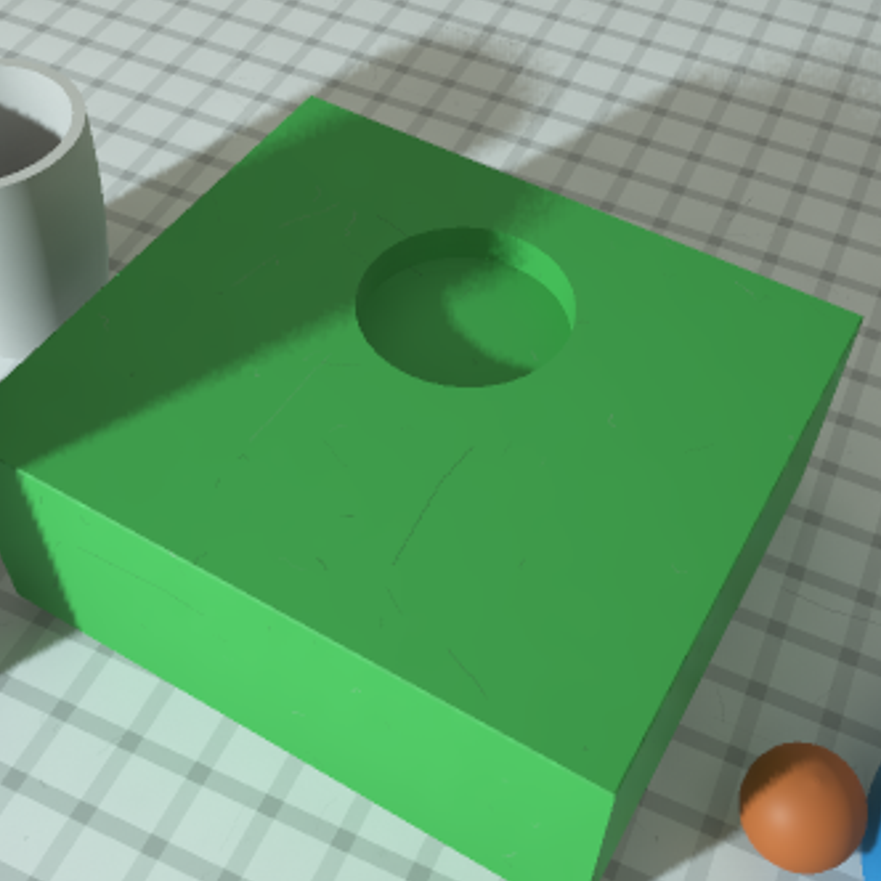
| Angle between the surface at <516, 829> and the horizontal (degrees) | 90 |
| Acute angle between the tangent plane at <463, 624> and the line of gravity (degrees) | 90 |
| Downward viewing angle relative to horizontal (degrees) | 52 |
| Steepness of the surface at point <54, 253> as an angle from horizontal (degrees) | 86 |
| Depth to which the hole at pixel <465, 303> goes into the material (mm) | 10 |
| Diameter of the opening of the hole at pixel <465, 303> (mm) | 51 |
